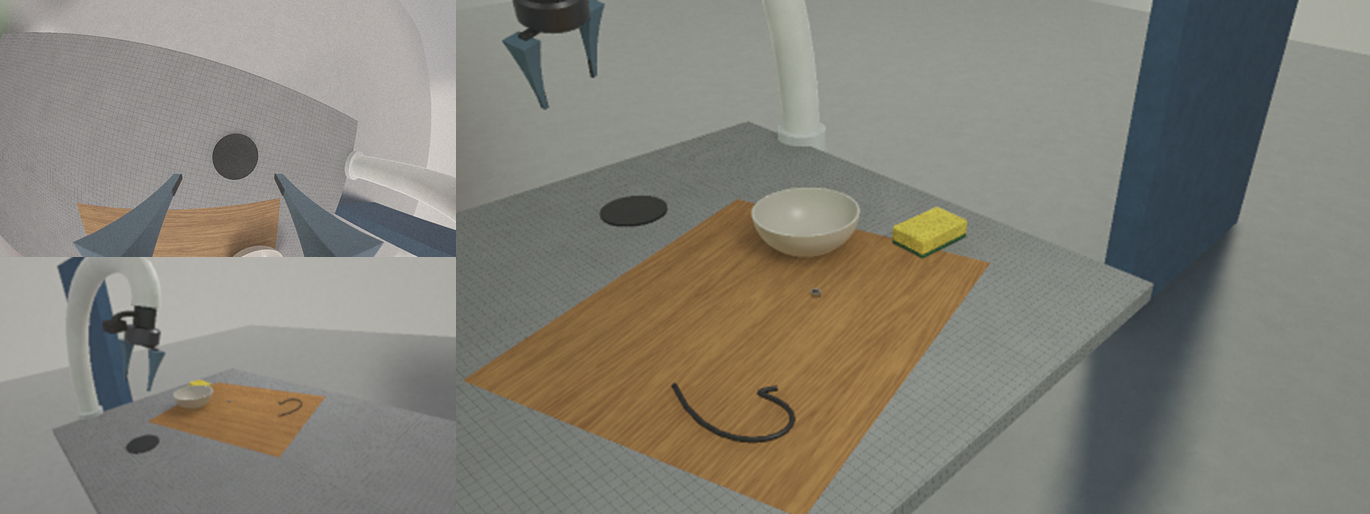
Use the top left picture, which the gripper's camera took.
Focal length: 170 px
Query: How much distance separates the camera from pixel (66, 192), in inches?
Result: 10.7 in.
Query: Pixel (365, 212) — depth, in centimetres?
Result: 93.0 cm.
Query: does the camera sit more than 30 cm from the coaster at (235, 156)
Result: Yes.
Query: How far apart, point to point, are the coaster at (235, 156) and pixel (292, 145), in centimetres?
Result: 14.0 cm.
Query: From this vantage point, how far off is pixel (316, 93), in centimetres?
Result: 111.2 cm.
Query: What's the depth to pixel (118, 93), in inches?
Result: 12.1 in.
